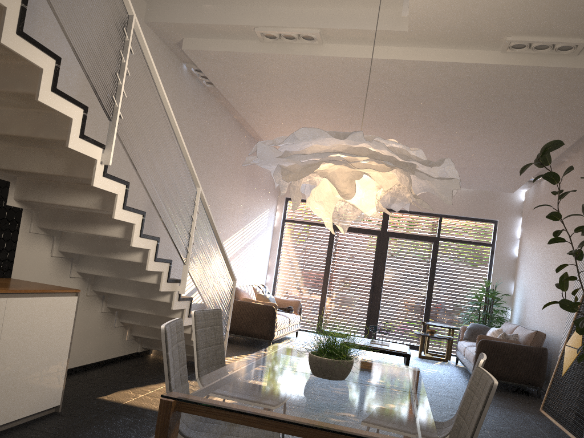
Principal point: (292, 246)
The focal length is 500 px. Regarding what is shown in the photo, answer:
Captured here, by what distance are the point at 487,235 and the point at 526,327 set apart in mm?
3237

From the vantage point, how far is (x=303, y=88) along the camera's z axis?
601cm

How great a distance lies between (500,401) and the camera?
6.37 meters

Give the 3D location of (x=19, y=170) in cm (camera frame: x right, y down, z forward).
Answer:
(-183, -51, 339)

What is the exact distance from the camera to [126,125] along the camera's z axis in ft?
11.1

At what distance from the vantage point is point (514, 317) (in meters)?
9.87

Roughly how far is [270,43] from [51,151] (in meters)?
2.69

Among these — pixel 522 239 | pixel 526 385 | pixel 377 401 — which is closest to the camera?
pixel 377 401

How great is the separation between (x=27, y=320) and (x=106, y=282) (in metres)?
1.63

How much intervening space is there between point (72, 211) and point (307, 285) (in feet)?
25.2

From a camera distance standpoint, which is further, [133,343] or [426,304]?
[426,304]

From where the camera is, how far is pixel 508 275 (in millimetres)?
10262

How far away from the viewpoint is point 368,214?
101 inches

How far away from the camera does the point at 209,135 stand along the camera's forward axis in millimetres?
7130

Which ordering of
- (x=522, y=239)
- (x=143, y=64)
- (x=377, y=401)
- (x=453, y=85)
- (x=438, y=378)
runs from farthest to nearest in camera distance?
(x=522, y=239) → (x=438, y=378) → (x=453, y=85) → (x=143, y=64) → (x=377, y=401)

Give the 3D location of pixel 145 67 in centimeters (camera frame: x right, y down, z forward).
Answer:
(-102, -125, 352)

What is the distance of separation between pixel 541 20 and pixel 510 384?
4853mm

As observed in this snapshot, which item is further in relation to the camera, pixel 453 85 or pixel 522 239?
pixel 522 239

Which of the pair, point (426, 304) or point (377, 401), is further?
point (426, 304)

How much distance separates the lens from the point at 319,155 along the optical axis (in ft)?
7.51

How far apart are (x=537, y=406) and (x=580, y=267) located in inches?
73.8

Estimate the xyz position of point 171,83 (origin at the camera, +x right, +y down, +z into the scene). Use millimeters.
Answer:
(-1400, -1903, 5888)

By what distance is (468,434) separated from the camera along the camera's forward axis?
202 cm
